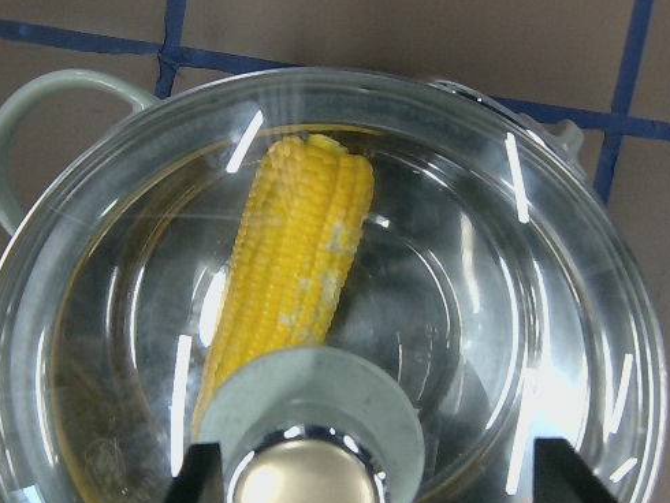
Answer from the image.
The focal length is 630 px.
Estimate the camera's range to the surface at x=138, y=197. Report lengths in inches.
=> The camera is 9.2in from the surface at x=138, y=197.
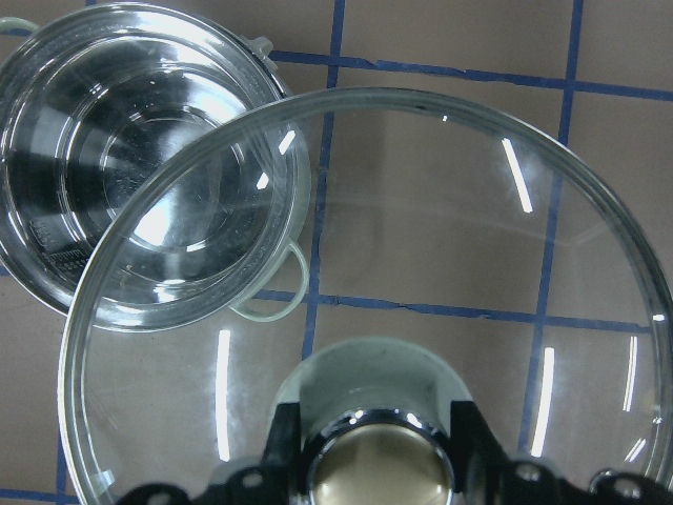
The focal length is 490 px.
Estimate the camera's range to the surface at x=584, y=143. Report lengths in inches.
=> The camera is 19.4in from the surface at x=584, y=143.
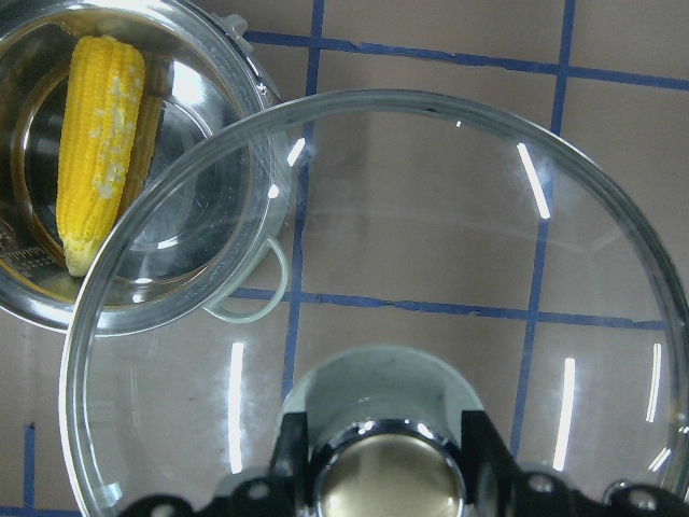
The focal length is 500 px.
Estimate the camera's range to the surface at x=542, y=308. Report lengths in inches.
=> The camera is 19.7in from the surface at x=542, y=308.
